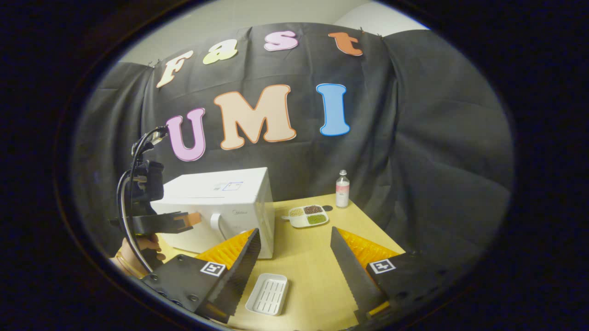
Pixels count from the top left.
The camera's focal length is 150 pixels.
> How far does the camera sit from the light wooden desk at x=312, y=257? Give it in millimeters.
Around 370 millimeters
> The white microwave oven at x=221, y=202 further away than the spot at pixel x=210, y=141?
No
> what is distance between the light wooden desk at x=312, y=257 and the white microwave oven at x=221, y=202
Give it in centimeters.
Around 31.5 centimeters
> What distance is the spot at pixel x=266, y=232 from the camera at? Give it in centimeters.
Around 35.2 centimeters
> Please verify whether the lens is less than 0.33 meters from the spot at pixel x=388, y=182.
No
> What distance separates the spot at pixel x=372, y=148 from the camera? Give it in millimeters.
Around 729 millimeters
